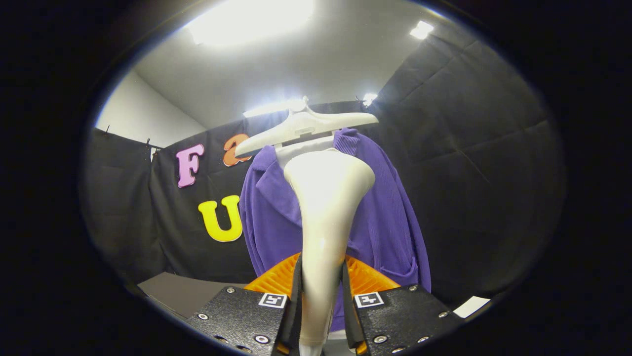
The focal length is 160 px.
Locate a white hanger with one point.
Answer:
(306,126)

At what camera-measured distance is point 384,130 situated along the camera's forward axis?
0.991 metres

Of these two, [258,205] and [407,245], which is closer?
[407,245]

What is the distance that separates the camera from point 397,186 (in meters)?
0.289

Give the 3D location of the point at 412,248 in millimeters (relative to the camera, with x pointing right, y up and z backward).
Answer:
(182, -146, -259)

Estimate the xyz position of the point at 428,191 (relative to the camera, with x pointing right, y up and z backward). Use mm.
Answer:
(561, -42, -704)

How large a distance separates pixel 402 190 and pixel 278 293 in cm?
29.1

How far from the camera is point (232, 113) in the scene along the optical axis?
245.0 cm

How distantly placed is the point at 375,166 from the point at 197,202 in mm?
1066

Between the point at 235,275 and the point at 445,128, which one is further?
the point at 235,275

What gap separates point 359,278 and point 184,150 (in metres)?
1.344

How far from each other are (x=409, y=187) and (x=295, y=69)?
2.310 metres

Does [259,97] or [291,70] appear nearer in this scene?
[291,70]

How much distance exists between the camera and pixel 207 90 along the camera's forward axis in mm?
1502

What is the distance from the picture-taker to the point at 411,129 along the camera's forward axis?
0.748 m

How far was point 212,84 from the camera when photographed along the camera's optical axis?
4.742 feet

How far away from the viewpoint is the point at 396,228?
0.864 feet

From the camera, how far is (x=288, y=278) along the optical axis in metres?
0.095

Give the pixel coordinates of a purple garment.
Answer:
[389, 218]

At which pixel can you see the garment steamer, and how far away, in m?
[325,207], 0.126 m
